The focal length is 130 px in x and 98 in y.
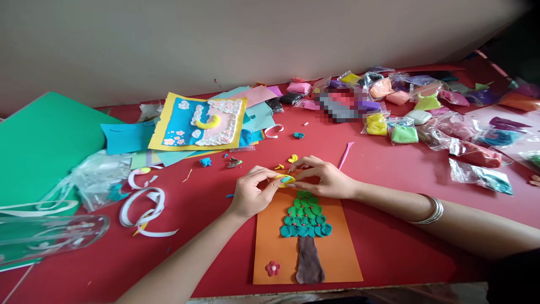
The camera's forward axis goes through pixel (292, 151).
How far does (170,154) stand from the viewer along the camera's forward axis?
34.3 centimetres

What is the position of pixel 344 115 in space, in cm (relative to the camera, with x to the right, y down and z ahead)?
(13.4, -12.3, 34.3)

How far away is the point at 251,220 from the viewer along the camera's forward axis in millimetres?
234

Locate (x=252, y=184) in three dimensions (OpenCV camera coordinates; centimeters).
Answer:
(-6.1, 6.5, 20.6)

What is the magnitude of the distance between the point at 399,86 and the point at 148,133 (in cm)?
73.4

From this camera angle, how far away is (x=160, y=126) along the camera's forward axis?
33.2 cm

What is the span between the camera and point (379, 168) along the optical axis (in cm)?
26.7

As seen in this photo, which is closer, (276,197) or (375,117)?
(276,197)

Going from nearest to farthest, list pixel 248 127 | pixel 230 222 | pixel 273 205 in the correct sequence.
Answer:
pixel 230 222, pixel 273 205, pixel 248 127

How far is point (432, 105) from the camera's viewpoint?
0.306 metres

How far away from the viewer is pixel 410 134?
0.919 ft

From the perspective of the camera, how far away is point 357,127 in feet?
1.077

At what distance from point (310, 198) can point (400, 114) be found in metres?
0.350

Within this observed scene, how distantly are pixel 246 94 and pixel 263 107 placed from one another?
9.8cm

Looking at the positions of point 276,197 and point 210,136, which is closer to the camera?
point 276,197

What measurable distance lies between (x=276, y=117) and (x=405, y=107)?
13.47 inches

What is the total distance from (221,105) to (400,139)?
1.521ft

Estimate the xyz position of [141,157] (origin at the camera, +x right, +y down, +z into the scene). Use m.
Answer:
(-0.379, 0.019, 0.338)

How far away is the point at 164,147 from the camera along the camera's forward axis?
336 millimetres

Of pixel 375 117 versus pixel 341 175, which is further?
pixel 375 117

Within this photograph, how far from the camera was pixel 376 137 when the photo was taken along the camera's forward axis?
0.309 metres

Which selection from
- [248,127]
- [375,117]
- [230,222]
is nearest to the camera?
[230,222]

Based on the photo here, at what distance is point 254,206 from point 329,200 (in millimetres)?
129
